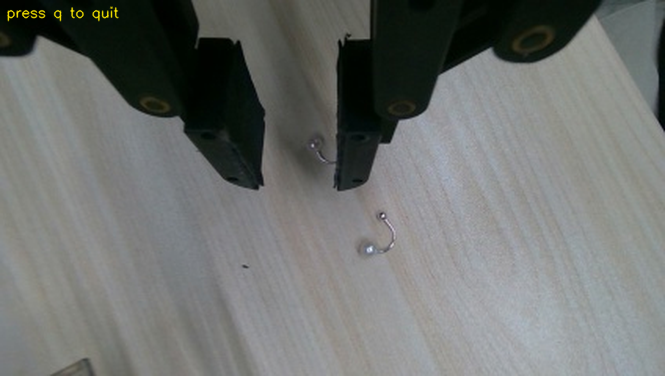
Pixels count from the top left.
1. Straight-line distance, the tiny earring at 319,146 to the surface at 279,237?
The 3D distance between the tiny earring at 319,146 and the surface at 279,237 comes to 3.5 cm.
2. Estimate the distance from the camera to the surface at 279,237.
The distance between the lens and the surface at 279,237 is 11.7 cm.
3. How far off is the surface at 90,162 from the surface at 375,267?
The surface at 375,267 and the surface at 90,162 sit about 10.9 cm from each other.
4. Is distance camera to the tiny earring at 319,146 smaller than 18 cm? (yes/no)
yes
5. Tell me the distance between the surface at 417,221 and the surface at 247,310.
Going straight from the surface at 417,221 to the surface at 247,310 covers 6.5 cm.
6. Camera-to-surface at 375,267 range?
The depth at the surface at 375,267 is 11.5 cm.
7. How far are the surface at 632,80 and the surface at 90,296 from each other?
The Euclidean distance from the surface at 632,80 to the surface at 90,296 measures 20.5 cm.
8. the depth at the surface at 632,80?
The surface at 632,80 is at a depth of 12.1 cm.
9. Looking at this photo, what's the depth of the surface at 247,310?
The distance between the lens and the surface at 247,310 is 11.4 cm.
